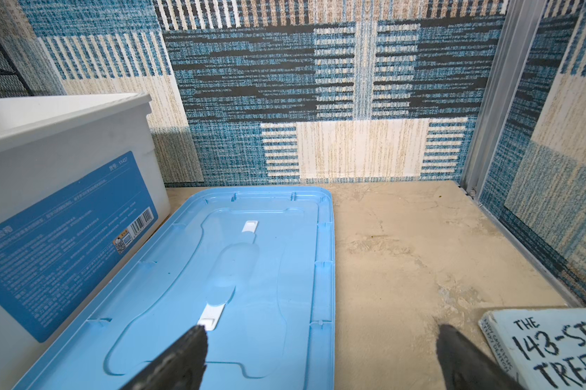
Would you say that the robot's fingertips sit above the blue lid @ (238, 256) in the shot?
No.
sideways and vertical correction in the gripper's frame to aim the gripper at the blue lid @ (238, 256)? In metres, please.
Left by 0.104 metres; down by 0.102 metres.
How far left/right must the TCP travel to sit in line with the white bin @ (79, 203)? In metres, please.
Left by 0.241 metres.
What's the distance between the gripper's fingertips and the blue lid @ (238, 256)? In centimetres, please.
23.5 centimetres.
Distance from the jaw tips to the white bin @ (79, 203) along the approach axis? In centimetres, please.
15.5 centimetres.
